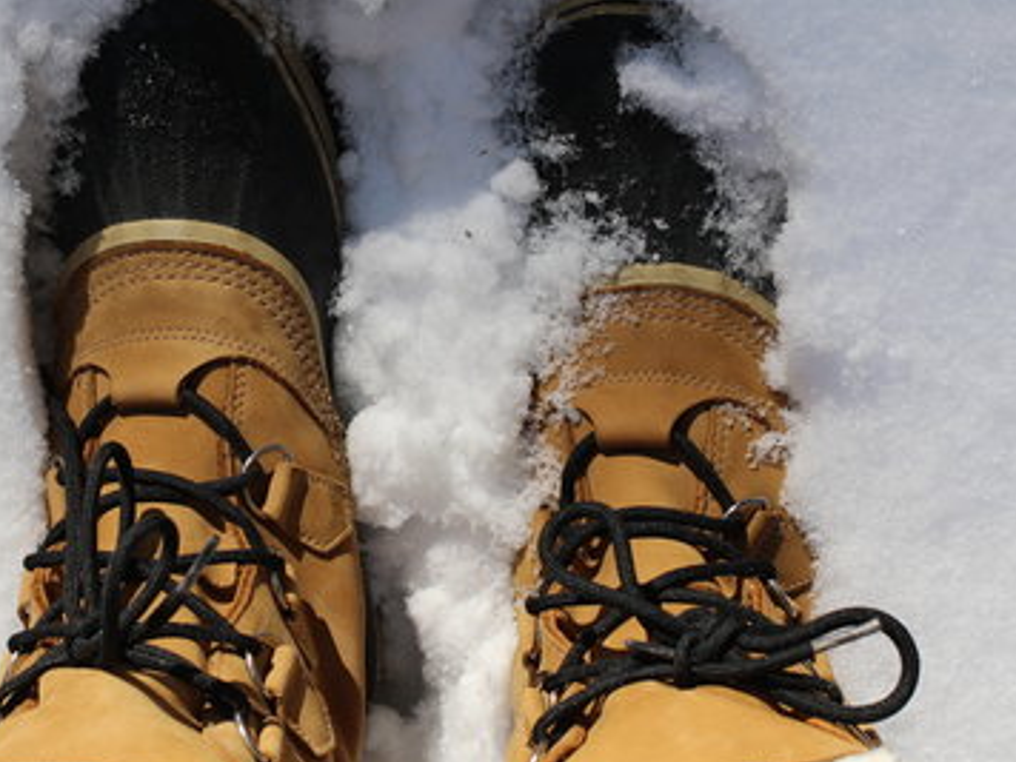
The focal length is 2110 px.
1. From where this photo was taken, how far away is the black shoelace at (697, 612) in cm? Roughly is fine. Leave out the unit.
77
